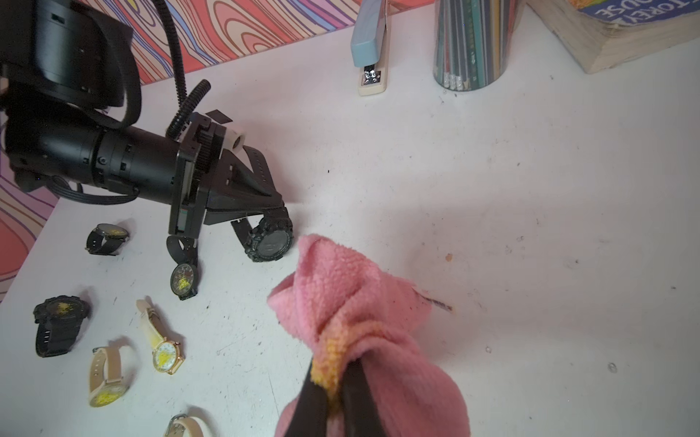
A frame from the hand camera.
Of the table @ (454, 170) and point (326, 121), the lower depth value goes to the table @ (454, 170).
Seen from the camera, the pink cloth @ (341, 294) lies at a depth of 3.6 in.
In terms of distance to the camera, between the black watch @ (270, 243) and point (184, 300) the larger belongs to point (184, 300).
